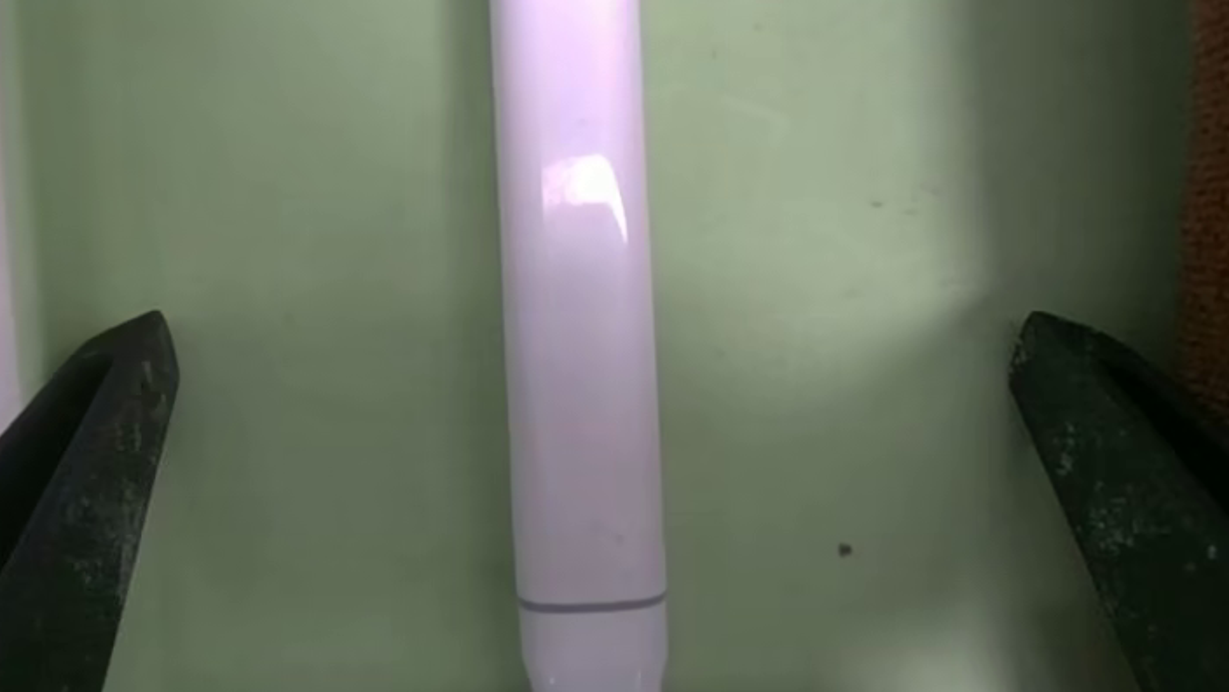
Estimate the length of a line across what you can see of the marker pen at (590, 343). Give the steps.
Actual size ≈ 1.5 cm
Endpoints: (505, 348), (655, 341)
Size in the image = sqrt((655 - 505)^2 + (348 - 341)^2) = 150 px
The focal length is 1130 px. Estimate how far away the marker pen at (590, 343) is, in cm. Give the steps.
Distance from the camera = focal length * actual size / size in the image = 1130 * 1.5 / 150 = 11.3 cm
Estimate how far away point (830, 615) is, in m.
0.13
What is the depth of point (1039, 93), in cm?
12.5
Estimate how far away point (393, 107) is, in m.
0.13
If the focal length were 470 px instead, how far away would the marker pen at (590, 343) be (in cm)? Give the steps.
Distance from the camera = focal length * actual size / size in the image = 470 * 1.5 / 150 = 4.7 cm
